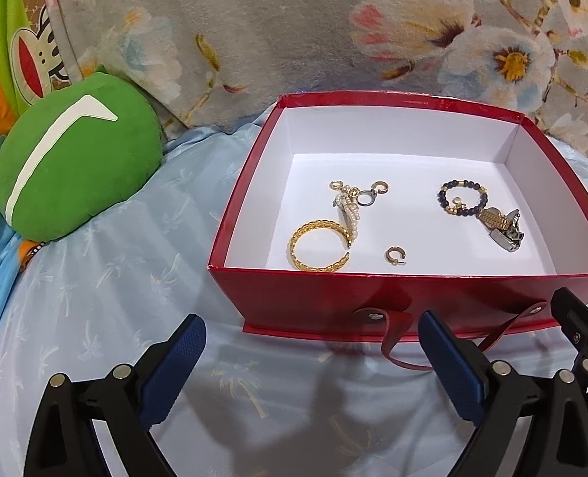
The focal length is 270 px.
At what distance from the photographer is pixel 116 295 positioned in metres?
0.24

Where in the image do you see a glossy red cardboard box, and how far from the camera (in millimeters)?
[414, 302], 141 millimeters

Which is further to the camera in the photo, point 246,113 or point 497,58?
point 246,113

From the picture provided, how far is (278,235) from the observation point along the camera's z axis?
26.8 cm

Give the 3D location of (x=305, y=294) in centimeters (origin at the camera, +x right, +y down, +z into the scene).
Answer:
(0.6, 3.2, 14.9)

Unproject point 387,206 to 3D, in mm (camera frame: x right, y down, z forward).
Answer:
(99, -34, 274)

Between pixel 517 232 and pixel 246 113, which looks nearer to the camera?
pixel 517 232

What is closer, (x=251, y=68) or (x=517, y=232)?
(x=517, y=232)

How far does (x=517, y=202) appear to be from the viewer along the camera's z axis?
0.821 ft

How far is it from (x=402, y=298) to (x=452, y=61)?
37.7 cm

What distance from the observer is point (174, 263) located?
0.880 feet

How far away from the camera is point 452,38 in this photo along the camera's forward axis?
0.25 meters

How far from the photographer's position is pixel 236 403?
16.8cm

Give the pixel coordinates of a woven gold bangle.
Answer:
(319, 246)

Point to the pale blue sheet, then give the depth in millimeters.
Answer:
[91, 293], 249 millimeters

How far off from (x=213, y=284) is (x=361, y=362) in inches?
5.91

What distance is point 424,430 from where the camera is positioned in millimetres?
136

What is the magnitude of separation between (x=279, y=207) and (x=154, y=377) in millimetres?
238

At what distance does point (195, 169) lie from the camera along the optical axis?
36.0 cm

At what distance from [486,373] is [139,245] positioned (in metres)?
0.34
